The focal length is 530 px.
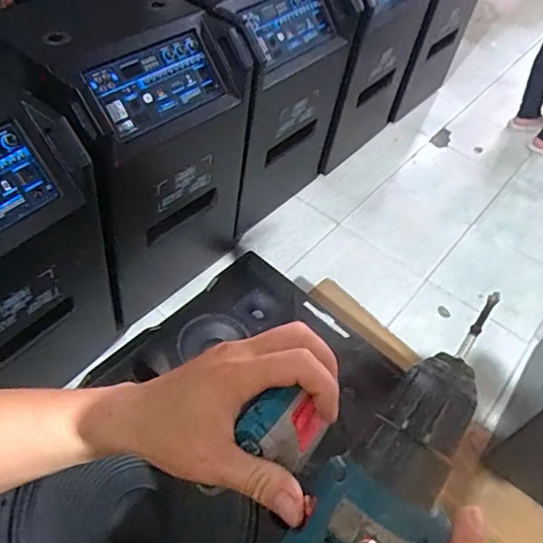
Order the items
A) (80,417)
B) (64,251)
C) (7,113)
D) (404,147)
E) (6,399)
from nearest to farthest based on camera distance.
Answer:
(80,417)
(6,399)
(7,113)
(64,251)
(404,147)

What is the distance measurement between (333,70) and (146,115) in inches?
31.91

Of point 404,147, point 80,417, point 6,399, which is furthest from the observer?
point 404,147

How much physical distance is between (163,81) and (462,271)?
1.338 m

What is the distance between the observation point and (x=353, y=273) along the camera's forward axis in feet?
6.623

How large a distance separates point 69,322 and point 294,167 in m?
1.048

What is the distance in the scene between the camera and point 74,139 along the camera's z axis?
1125 mm

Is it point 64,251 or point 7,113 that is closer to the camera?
point 7,113

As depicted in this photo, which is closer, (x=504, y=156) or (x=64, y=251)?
(x=64, y=251)

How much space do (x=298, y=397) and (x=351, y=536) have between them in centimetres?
7.8

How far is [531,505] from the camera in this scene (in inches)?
61.89

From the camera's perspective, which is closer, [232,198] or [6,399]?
[6,399]

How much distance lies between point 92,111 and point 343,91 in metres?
1.054

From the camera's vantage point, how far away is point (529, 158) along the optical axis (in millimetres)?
2630

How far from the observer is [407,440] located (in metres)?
0.286

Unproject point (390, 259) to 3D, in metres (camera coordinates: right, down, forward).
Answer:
(0.454, -0.047, 2.081)

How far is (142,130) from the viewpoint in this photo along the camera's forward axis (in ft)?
4.297

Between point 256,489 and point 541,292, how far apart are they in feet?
6.607

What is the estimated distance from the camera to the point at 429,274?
2.058 m

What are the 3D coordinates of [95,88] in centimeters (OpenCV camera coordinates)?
(-41.9, -43.7, 121.4)

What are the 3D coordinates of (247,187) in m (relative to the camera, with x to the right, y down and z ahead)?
(-0.089, -0.307, 1.930)

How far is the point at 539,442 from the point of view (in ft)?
4.803

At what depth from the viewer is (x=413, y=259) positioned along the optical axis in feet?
6.887
